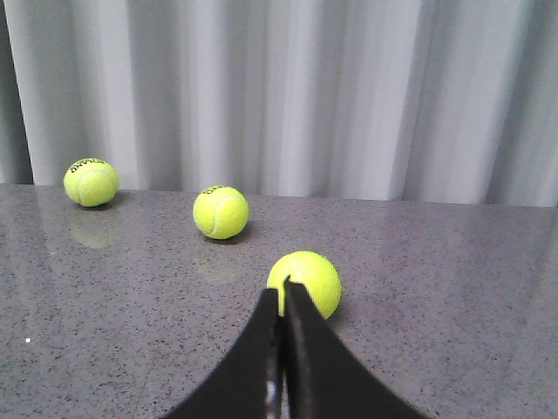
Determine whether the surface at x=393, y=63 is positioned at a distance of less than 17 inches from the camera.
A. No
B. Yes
A. No
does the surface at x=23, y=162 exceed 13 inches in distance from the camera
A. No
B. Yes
B. Yes
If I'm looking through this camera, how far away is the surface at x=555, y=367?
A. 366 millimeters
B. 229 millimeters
A. 366 millimeters
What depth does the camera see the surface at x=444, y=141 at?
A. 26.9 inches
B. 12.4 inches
A. 26.9 inches
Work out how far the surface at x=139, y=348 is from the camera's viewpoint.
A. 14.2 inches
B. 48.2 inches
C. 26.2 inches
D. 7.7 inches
A. 14.2 inches
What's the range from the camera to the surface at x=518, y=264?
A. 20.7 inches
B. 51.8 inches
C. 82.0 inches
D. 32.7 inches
A. 20.7 inches
